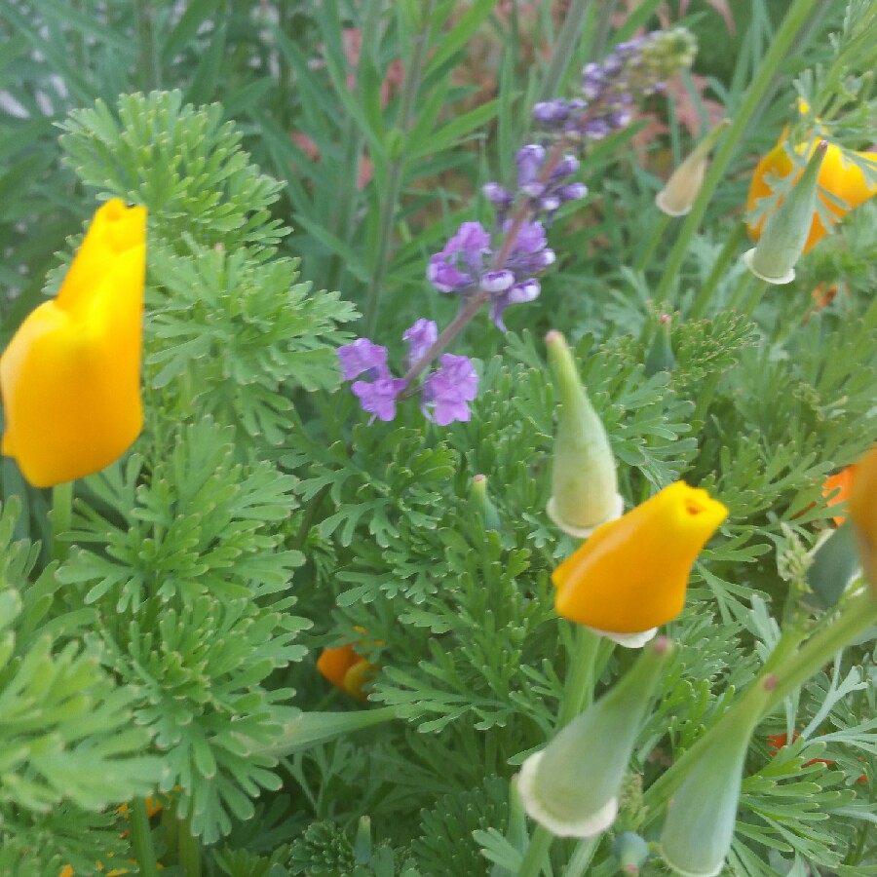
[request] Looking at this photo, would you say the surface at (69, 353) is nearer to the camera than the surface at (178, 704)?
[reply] yep
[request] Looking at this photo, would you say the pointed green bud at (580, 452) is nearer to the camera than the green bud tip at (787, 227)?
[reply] yep
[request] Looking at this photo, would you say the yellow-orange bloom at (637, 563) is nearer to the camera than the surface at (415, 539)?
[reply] yep
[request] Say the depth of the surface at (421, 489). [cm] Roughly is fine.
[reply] Somewhere near 28 centimeters.
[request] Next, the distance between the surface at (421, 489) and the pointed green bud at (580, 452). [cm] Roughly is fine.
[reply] About 7 centimeters.
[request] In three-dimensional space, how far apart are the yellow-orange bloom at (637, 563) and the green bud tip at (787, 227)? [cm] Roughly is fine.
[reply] roughly 12 centimeters
